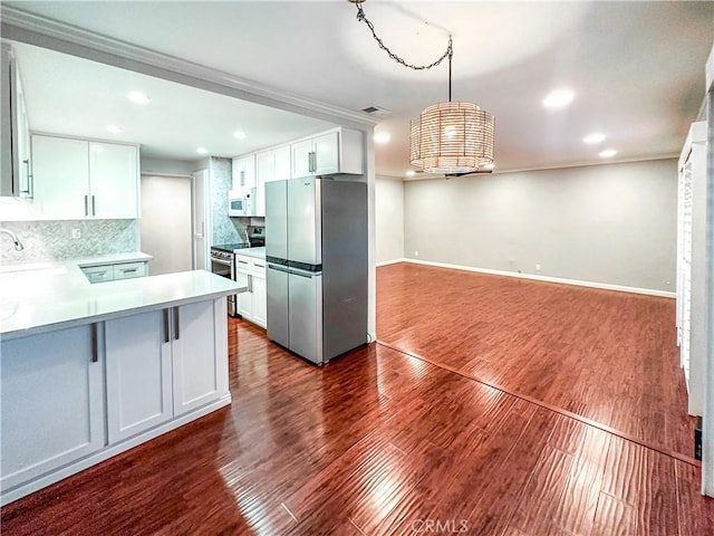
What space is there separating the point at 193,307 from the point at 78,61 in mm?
1725

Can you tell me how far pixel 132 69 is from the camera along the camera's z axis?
2318 mm

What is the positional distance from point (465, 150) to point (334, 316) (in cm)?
218

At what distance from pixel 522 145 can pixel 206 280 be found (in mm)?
4978

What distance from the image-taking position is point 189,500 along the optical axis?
1.86 m

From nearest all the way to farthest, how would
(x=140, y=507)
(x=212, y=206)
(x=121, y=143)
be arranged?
(x=140, y=507), (x=121, y=143), (x=212, y=206)

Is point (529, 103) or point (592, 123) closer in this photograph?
point (529, 103)

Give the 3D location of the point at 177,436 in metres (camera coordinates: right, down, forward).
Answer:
(-1.25, 1.17, 2.42)

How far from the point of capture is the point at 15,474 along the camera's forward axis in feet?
6.18

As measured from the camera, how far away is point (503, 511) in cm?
181

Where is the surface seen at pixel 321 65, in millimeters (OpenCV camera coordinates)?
(-254, -1465, 2512)

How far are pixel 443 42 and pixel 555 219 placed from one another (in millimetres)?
6644

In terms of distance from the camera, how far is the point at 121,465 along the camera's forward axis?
213cm

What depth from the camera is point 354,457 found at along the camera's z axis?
221 cm

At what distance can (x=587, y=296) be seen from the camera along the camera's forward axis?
648 cm

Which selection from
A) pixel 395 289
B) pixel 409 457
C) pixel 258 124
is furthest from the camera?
pixel 395 289

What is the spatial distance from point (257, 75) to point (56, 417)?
2617mm

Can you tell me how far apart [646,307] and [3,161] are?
7803 mm

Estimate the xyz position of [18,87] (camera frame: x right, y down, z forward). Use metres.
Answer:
(-2.21, -1.18, 2.27)

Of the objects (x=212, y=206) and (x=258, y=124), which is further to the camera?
(x=212, y=206)

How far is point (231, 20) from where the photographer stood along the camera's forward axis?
1.95m

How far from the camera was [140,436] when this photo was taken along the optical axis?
233 cm

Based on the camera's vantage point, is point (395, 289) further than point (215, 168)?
Yes
